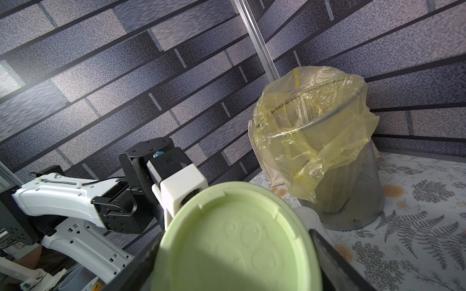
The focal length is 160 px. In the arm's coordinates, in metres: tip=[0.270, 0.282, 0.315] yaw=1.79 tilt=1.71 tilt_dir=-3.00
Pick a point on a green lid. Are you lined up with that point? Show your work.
Green lid: at (237, 243)
Spot straight below the gripper: (236, 239)
Offset right in the picture ~ 0.004 m
Offset up in the picture ~ -0.010 m
Picture right, in the arm's axes = (cos(yaw), sin(yaw)) = (cos(1.79), sin(1.79)) = (-0.217, 0.976)
Picture up, in the arm's axes = (-sin(yaw), cos(yaw)) = (-0.976, -0.217)
Move = offset right * picture right + offset up * picture up = 0.004 * (-0.217, 0.976) + (-0.010) * (-0.976, -0.217) = (0.009, 0.006) m
Target = tip + move = (0.270, 0.282) + (0.009, 0.006) = (0.279, 0.288) m
Length of the move = sqrt(0.009**2 + 0.006**2) = 0.011 m
Lined up (within 0.02 m)? 0.011 < 0.02, so yes
